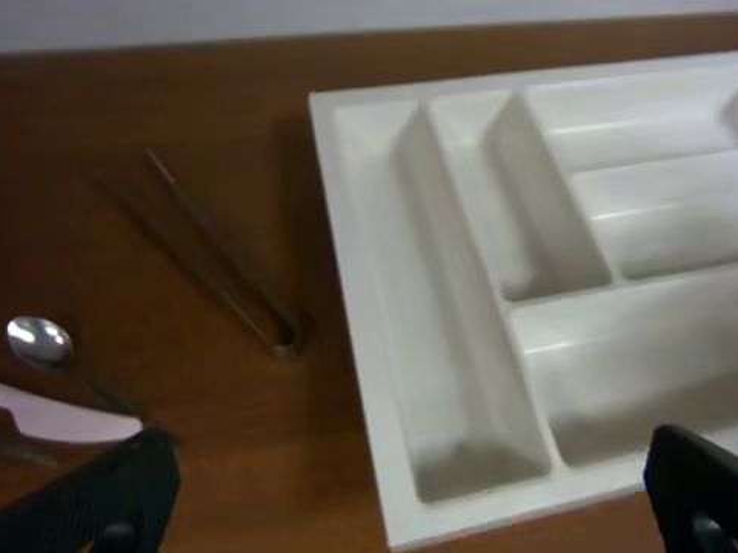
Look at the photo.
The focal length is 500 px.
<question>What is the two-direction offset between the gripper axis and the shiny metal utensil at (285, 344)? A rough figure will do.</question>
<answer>left by 9 centimetres; down by 12 centimetres</answer>
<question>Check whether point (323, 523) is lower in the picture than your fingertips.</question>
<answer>yes</answer>
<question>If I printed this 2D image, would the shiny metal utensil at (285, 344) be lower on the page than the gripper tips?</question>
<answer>no</answer>
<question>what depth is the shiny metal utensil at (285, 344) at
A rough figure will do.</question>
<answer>34 centimetres</answer>
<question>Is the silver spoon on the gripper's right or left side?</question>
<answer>left</answer>
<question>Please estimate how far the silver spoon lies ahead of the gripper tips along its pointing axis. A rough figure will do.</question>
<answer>19 centimetres</answer>
